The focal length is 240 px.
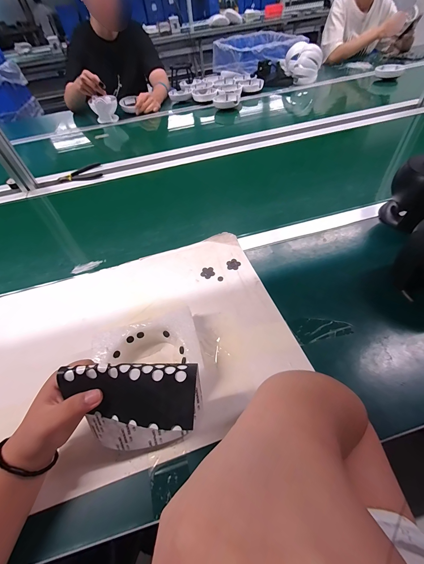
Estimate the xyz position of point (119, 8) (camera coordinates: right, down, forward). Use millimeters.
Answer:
(-464, -1371, 1225)

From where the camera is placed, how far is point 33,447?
231 millimetres

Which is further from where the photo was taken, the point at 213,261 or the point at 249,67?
the point at 249,67

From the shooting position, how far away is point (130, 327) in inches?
14.03

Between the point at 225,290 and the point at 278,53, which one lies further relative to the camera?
the point at 278,53

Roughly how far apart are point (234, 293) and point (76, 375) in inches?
10.48

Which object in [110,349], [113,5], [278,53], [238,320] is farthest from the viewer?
[278,53]

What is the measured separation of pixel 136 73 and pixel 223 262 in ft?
5.560

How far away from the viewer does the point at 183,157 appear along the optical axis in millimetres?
825

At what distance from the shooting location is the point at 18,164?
73.6 cm

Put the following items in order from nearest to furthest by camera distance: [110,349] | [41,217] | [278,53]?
[110,349], [41,217], [278,53]

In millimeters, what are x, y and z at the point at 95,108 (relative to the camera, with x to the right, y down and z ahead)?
(-498, -745, 1049)

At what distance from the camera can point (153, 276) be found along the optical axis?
46.8 cm

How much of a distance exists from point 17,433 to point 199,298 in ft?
0.918

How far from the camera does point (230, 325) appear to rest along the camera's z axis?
384 mm

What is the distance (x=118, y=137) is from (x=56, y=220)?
0.616 metres

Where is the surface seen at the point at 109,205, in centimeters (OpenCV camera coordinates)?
(-36.9, -27.7, 88.5)

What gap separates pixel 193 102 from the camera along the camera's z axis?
1.200m

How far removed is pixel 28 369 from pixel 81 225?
24.74 inches

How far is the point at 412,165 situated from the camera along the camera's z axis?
1.491 ft

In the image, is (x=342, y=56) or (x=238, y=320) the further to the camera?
(x=342, y=56)

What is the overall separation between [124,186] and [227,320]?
719mm

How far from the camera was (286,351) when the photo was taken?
35.1 cm
